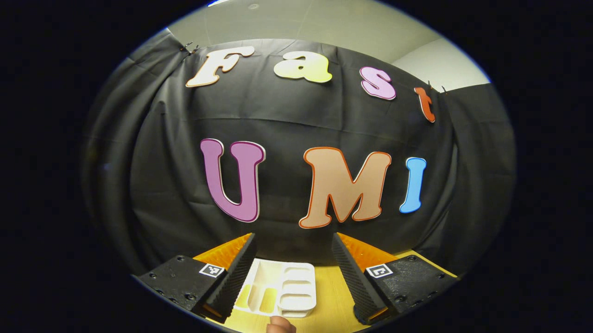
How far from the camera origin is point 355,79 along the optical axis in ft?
1.590

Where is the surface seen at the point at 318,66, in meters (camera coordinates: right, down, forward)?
(0.094, -0.497, 0.482)

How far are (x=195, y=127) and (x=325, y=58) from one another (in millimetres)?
659

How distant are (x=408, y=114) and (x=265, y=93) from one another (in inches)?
24.94

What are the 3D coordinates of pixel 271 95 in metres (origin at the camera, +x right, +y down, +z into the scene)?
(-0.093, -0.309, 0.472)

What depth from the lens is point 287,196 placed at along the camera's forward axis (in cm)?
48.4

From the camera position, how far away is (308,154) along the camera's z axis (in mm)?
445

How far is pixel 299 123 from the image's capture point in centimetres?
47.2

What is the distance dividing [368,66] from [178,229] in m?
1.242

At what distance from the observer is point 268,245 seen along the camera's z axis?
0.503 meters

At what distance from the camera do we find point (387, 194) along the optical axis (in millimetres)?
499

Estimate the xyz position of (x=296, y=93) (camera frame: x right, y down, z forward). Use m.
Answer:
(0.000, -0.317, 0.475)

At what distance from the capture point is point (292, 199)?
0.484 m

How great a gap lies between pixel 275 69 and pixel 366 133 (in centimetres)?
46.9

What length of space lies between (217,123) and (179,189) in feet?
1.148

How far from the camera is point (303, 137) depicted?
472mm

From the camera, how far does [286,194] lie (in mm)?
483

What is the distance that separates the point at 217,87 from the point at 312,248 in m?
0.847
